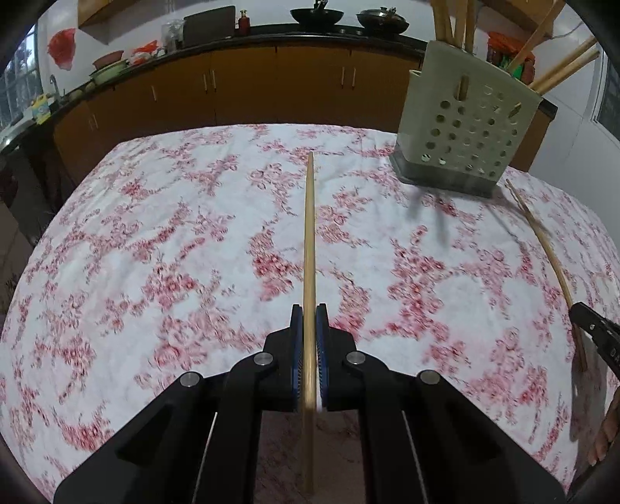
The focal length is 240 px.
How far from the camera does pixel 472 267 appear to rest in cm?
15.7

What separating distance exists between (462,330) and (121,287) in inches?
9.36

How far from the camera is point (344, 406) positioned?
0.212ft

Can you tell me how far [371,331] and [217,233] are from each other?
0.412 feet

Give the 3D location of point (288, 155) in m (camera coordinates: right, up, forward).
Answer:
(-0.023, 0.102, 0.239)

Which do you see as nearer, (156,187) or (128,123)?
(156,187)

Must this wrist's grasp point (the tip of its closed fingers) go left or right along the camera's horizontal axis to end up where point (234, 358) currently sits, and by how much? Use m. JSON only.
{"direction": "left", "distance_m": 0.040}

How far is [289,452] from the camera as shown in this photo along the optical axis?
85mm

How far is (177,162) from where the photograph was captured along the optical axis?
0.23 m

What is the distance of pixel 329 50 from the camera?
89.5 cm

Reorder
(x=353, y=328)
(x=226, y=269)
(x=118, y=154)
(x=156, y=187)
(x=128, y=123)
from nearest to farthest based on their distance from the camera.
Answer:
(x=353, y=328) < (x=226, y=269) < (x=156, y=187) < (x=118, y=154) < (x=128, y=123)

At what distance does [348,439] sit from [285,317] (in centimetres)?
7.6

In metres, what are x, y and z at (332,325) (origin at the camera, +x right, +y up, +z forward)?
(0.013, -0.042, 0.130)

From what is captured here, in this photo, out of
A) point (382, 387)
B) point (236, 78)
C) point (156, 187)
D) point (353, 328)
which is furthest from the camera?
point (236, 78)

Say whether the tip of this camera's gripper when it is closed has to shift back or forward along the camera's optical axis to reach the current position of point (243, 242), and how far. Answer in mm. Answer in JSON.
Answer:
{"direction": "forward", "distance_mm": 33}

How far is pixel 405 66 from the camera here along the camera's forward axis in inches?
35.83

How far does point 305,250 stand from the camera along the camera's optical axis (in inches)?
5.99

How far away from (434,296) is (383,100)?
4.360 ft

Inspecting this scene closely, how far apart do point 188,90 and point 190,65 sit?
16.8 centimetres

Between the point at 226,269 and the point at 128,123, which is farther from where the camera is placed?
the point at 128,123

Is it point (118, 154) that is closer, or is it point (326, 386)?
point (326, 386)

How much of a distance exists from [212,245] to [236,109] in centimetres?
134.9

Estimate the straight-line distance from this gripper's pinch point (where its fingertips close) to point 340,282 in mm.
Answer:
30

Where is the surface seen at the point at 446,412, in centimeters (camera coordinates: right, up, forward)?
(3.9, -4.6, 4.8)

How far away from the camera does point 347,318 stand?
13.3cm

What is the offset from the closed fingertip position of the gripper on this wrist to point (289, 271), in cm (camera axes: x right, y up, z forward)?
(-1.2, 2.2, 2.0)

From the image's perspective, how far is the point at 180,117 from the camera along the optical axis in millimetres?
1176
